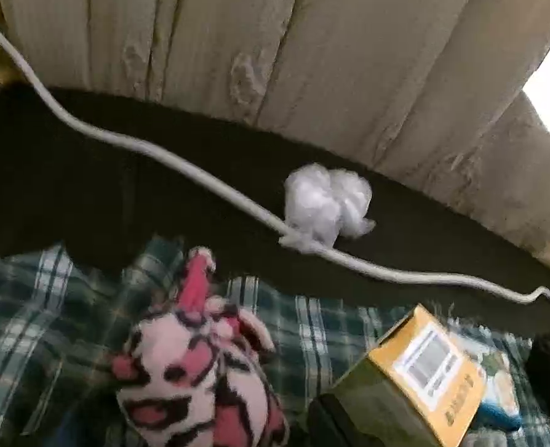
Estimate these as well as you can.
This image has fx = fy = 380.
Estimate the real-world distance between the spot at [274, 316] and the yellow box at pixel [416, 389]. Report lengths in cm.

roughly 8.0 centimeters

Tell me the distance from the viewpoint to the spot at [274, 316]. Report lengths in cm.

roughly 16.7 centimeters

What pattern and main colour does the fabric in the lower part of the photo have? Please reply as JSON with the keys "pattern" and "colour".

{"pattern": "plaid", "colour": "dark green"}

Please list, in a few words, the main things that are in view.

Plush toy, box with a barcode, white cable, crumpled white plastic, checked fabric, pale curtain.

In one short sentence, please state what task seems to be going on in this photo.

The camera appears to be viewing an assortment of household items, possibly to pick one up, although no specific task is evident.

What depth would a depth sensor at the camera report for the spot at [168, 343]? Report lengths in cm.

roughly 9.0 centimeters

